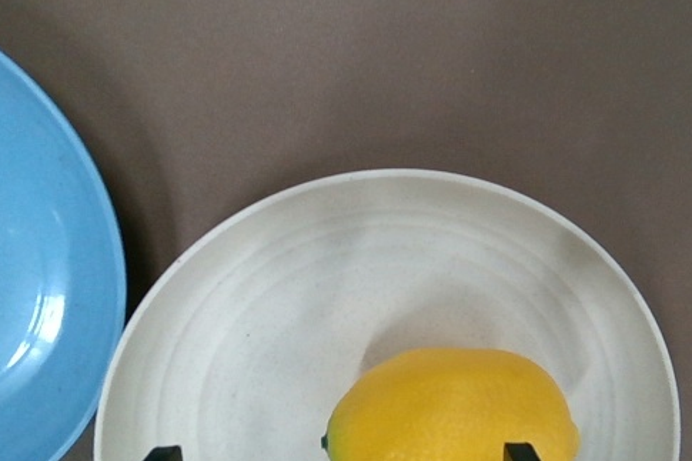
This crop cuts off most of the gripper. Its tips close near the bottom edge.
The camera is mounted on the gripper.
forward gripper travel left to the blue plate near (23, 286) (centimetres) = 5.1
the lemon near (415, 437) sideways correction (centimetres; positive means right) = +2.2
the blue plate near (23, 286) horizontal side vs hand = left
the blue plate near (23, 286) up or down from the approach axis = up
